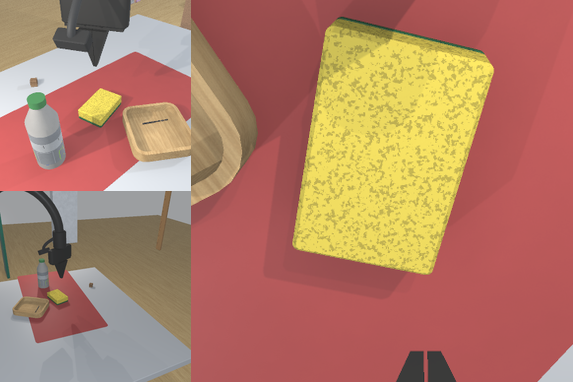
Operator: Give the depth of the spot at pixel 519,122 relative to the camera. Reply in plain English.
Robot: Roughly 23cm.
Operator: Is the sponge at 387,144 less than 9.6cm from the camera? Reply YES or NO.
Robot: NO
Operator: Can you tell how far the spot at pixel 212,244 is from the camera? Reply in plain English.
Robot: Maybe 27cm.
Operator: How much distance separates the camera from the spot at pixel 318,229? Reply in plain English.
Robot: The spot at pixel 318,229 sits about 22cm away.
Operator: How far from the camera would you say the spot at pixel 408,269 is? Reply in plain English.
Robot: Approximately 23cm.
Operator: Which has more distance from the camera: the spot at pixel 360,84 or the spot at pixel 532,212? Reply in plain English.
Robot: Probably the spot at pixel 532,212.
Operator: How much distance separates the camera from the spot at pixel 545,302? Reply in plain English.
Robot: It's about 27cm away.
